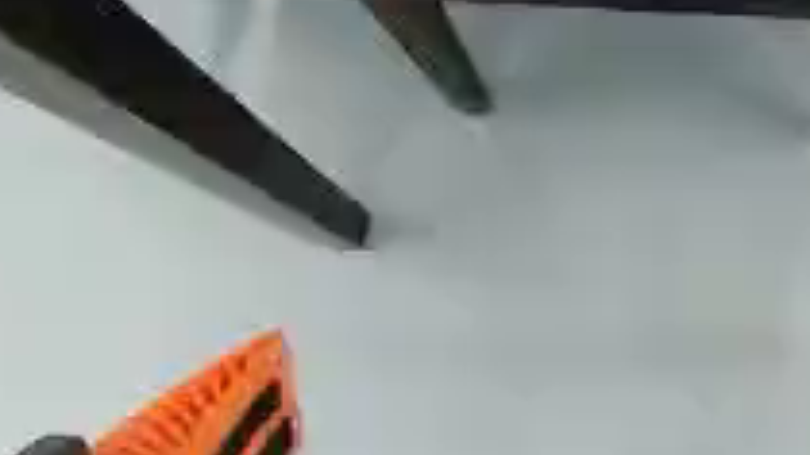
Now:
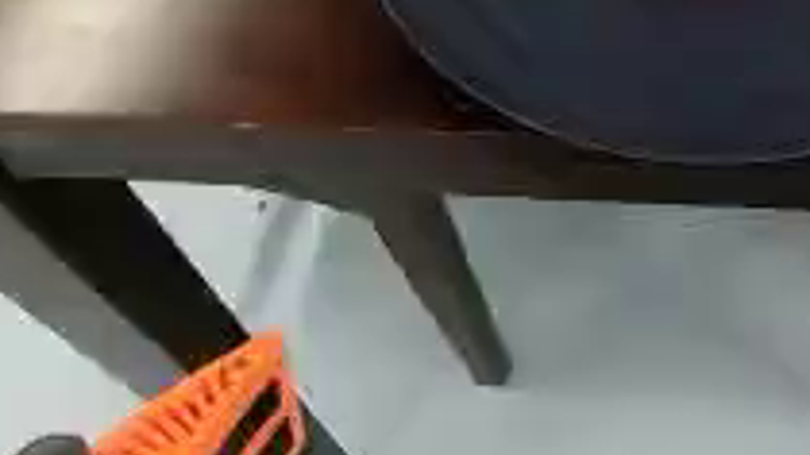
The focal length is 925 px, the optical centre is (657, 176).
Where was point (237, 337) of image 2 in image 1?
[215, 97]
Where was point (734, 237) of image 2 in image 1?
out of view
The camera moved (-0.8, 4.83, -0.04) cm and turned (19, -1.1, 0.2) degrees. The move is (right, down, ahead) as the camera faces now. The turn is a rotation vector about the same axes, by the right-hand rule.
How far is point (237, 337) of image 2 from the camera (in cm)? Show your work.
Match in image 1: (215, 97)
Lens distortion: small
Corrected for the turn = (215, 97) rotated by (-19, 1.1, -0.2) degrees = (225, 410)
Disparity in y = 410 - 337 = 73 px
Pixels from centre = 410 - 176 = 234 px
Depth = (focal length × move down - pixels from centre × move ahead) / disparity = (925 × 4.83 - 234 × (-0.04)) / 73 = (4467.75 - (-9.36)) / 73 = 4477.11 / 73 = 61.3 cm
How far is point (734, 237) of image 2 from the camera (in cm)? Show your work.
Match in image 1: out of view, so can't triangulate
Depth ≈ 109.7 cm
